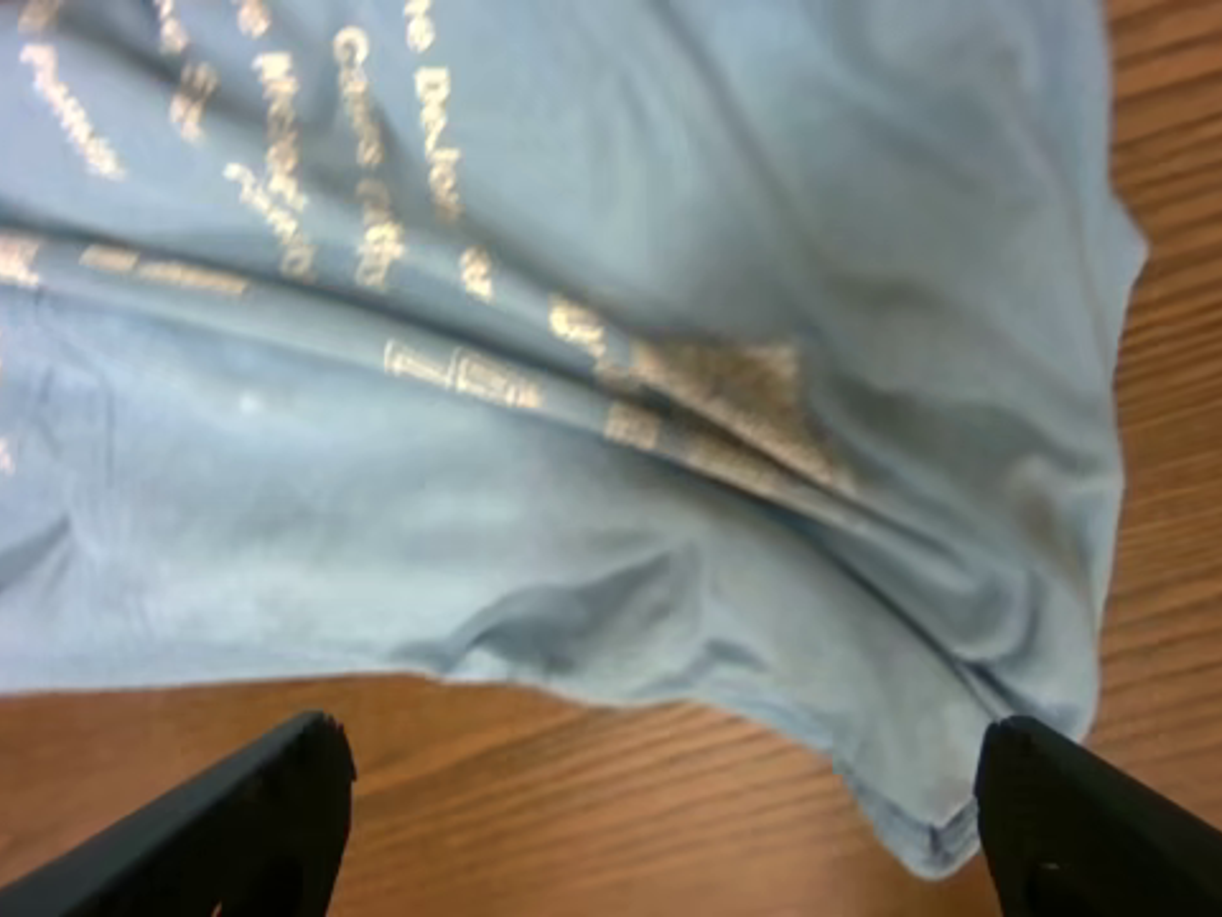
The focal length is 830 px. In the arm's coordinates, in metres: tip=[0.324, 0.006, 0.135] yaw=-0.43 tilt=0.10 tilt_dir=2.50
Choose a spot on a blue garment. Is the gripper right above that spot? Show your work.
Blue garment: pixel (462, 340)
Spot straight below the gripper: (714, 375)
Gap right in the picture ≈ -0.070 m
Gap up in the picture ≈ 0.007 m
Picture right, in the arm's axes = (cos(yaw), sin(yaw)) = (cos(-0.43), sin(-0.43)) = (0.909, -0.417)
Picture up, in the arm's axes = (-sin(yaw), cos(yaw)) = (0.417, 0.909)
Move = gap right × picture right + gap up × picture up = -0.070 × (0.909, -0.417) + 0.007 × (0.417, 0.909) = (-0.061, 0.036) m
New position = tip + move = (0.324, 0.006) + (-0.061, 0.036) = (0.263, 0.042) m
Length of the move = √((-0.061)² + 0.036²) = 0.071 m
Lined up (within 0.02 m)? 0.071 ≥ 0.02, so no
